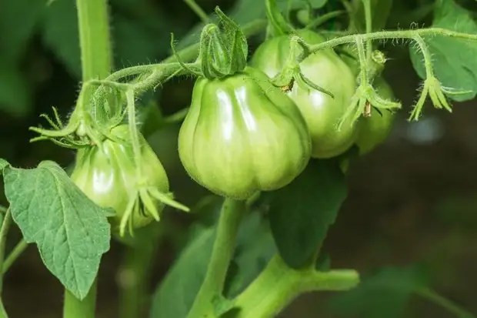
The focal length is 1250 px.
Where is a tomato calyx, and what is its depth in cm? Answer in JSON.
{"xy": [83, 122], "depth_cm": 55.1}
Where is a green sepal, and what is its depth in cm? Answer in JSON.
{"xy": [222, 48], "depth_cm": 55.1}
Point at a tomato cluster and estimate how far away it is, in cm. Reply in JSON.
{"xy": [242, 132], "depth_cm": 55.1}
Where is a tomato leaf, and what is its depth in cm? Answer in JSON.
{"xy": [306, 210], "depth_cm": 67.9}
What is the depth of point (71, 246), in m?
0.549
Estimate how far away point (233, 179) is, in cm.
55.7
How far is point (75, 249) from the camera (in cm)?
55.0
